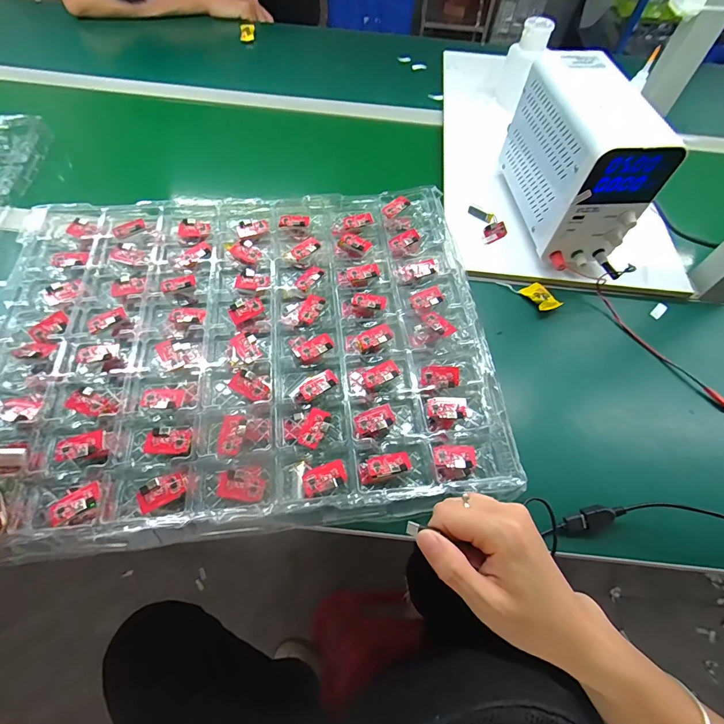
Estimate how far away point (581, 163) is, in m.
0.40
